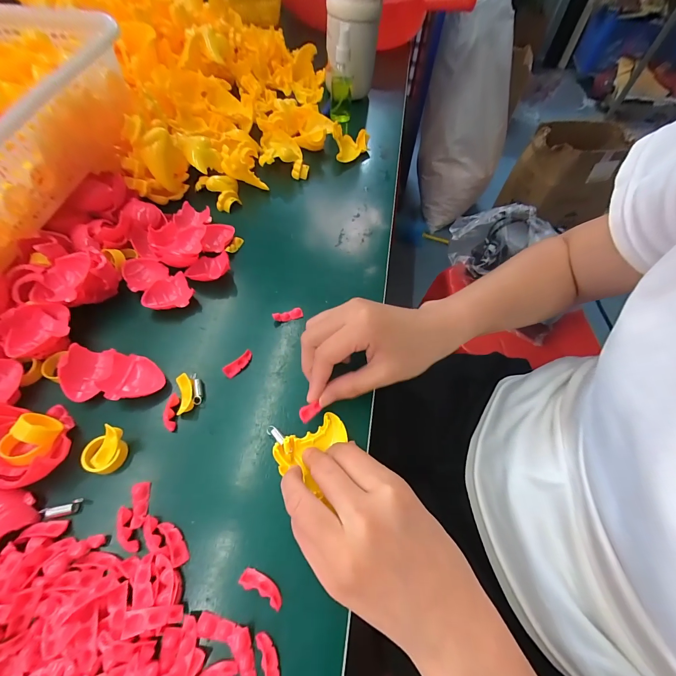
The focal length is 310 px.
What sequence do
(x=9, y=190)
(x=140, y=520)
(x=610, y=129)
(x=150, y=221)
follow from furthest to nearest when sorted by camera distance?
1. (x=610, y=129)
2. (x=150, y=221)
3. (x=9, y=190)
4. (x=140, y=520)

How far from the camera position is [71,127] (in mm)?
293

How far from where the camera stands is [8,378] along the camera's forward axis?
0.24m

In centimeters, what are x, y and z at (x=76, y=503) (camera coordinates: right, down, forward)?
(-17.6, 11.1, 20.9)

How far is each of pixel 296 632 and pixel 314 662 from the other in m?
0.02

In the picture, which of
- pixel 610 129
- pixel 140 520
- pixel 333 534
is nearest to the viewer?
pixel 333 534

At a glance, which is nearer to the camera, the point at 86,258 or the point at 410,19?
the point at 86,258

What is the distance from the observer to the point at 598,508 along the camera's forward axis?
220mm

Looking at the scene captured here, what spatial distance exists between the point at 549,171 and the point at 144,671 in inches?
60.43

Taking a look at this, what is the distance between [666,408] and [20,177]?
1.614 feet

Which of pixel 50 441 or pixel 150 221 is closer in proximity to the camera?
pixel 50 441

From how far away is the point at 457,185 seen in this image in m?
1.38

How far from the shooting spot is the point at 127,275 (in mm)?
308

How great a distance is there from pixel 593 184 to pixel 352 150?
1.20 meters

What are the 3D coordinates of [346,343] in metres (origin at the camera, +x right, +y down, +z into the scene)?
(0.006, 0.004, 0.218)

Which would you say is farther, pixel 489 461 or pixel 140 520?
pixel 489 461

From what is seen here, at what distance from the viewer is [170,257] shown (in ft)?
1.02

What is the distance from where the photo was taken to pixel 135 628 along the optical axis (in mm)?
171

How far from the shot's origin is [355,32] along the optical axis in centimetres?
47.2

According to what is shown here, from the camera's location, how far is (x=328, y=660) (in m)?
0.19

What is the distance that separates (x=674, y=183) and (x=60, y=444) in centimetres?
44.5

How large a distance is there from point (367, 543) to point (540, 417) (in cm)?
23.3

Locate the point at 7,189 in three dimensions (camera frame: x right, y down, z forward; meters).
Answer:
(-0.273, -0.123, 0.257)
